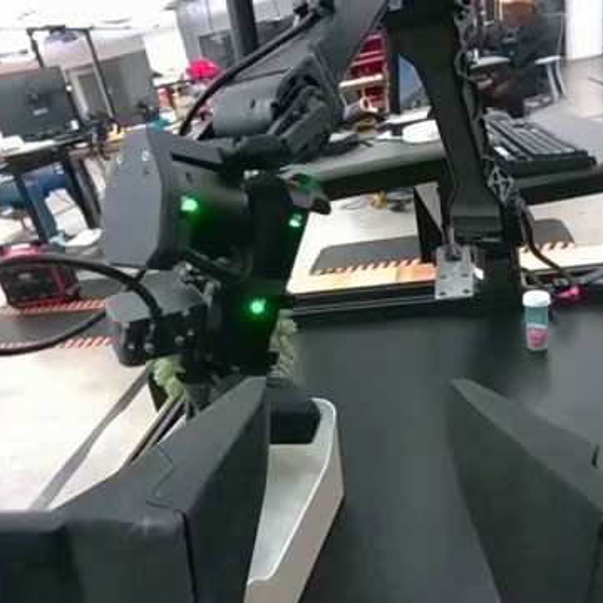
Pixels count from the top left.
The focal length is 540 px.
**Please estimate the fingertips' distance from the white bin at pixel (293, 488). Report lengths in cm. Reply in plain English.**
Distance from the claw tips to the white bin at pixel (293, 488) is estimated at 39.2 cm.

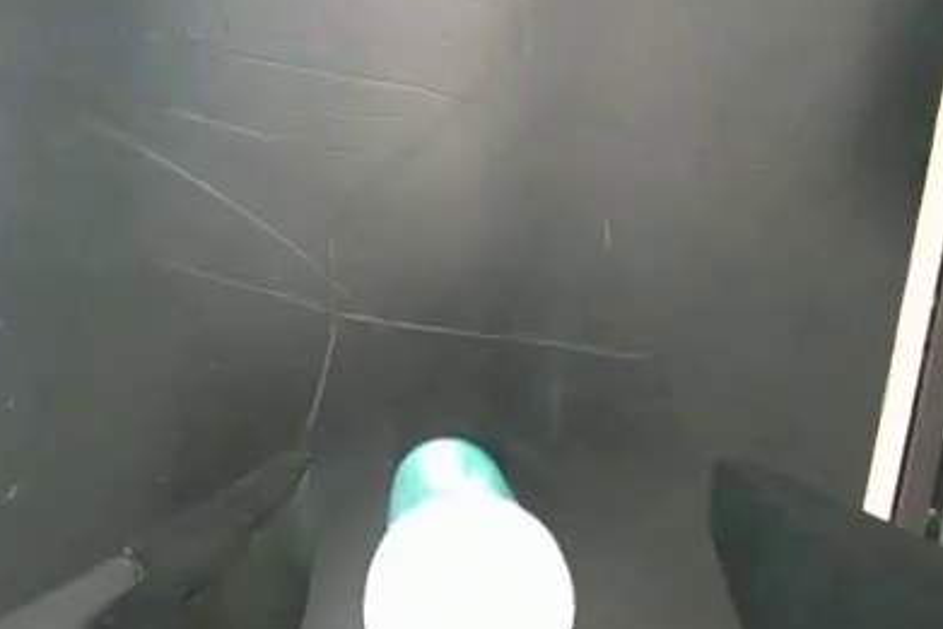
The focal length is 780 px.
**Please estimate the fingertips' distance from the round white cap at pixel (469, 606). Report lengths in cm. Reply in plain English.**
Distance from the claw tips to the round white cap at pixel (469, 606) is estimated at 1.8 cm.

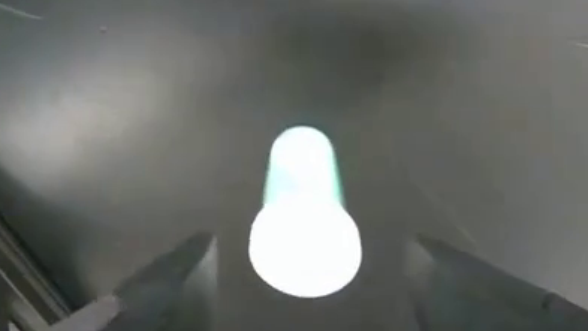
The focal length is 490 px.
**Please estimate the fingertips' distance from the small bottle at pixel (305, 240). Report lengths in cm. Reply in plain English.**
Distance from the claw tips to the small bottle at pixel (305, 240) is estimated at 0.8 cm.

